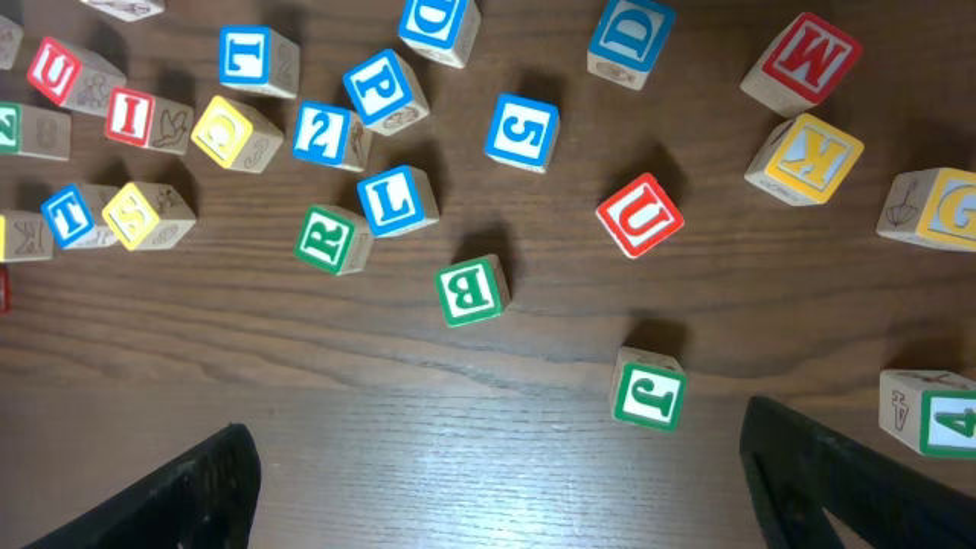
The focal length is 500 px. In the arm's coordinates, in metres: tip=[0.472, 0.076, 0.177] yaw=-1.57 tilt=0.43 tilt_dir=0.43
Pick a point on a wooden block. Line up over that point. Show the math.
Wooden block: at (382, 83)
Spot straight below the gripper: (546, 322)
Gap right in the picture ≈ -0.082 m
Gap up in the picture ≈ 0.123 m
Picture right, in the arm's axes = (cos(yaw), sin(yaw)) = (cos(-1.57), sin(-1.57)) = (0.001, -1.000)
Picture up, in the arm's axes = (-sin(yaw), cos(yaw)) = (1.000, 0.001)
Move = gap right × picture right + gap up × picture up = -0.082 × (0.001, -1.000) + 0.123 × (1.000, 0.001) = (0.123, 0.082) m
Target = tip + move = (0.472, 0.076) + (0.123, 0.082) = (0.595, 0.158) m
Length of the move = √(0.123² + 0.082²) = 0.148 m
Lined up before the move (within 0.02 m)? 0.148 ≥ 0.02, so no
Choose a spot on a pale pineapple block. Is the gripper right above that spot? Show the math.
Pale pineapple block: at (25, 234)
Spot straight below the gripper: (546, 322)
Gap right in the picture ≈ -0.332 m
Gap up in the picture ≈ 0.048 m
Picture right, in the arm's axes = (cos(yaw), sin(yaw)) = (cos(-1.57), sin(-1.57)) = (0.001, -1.000)
Picture up, in the arm's axes = (-sin(yaw), cos(yaw)) = (1.000, 0.001)
Move = gap right × picture right + gap up × picture up = -0.332 × (0.001, -1.000) + 0.048 × (1.000, 0.001) = (0.048, 0.332) m
Target = tip + move = (0.472, 0.076) + (0.048, 0.332) = (0.520, 0.408) m
Length of the move = √(0.048² + 0.332²) = 0.335 m
Lined up (within 0.02 m)? 0.335 ≥ 0.02, so no
